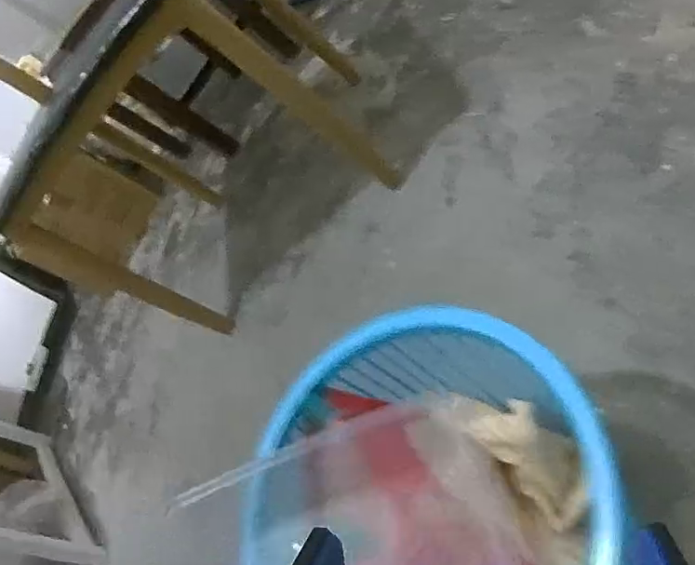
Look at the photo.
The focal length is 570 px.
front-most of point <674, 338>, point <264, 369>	Point <674, 338>
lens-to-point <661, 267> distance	449 millimeters
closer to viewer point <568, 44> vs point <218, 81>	Point <568, 44>
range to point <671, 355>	406 millimeters
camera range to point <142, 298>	796 millimeters
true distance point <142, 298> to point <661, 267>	667 millimeters
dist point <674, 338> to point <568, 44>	451 millimeters
